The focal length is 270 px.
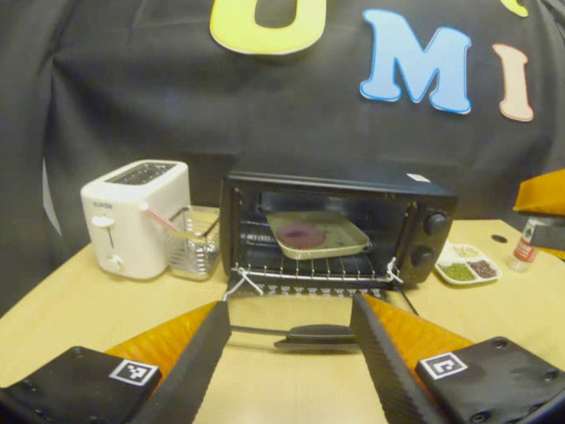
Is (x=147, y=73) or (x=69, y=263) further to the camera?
(x=147, y=73)

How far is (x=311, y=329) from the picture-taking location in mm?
325

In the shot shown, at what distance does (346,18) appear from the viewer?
0.517m

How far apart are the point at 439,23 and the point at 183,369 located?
0.948 m

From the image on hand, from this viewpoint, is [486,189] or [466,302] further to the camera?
[486,189]

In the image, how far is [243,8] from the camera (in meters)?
0.504

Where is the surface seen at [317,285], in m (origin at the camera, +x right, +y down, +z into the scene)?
(0.058, 0.139, 0.430)

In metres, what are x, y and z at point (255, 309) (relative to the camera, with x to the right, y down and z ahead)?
(-0.040, 0.167, 0.379)

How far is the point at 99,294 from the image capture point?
353mm

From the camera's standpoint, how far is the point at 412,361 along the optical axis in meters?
0.079

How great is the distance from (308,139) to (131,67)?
544mm

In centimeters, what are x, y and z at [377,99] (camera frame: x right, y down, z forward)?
(25.0, -32.6, 61.0)

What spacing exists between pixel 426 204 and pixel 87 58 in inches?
36.76

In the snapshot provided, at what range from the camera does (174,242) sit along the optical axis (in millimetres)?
421

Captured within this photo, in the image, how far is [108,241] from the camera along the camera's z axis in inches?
14.31

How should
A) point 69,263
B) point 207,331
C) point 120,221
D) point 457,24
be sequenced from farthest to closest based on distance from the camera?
point 457,24 → point 69,263 → point 120,221 → point 207,331

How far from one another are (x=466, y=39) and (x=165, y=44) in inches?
35.14

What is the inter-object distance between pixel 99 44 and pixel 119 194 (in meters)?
0.610

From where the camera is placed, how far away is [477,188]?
2.258 ft

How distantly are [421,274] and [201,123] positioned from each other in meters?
0.626

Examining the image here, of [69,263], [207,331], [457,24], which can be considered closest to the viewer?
[207,331]

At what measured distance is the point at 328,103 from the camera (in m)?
0.617
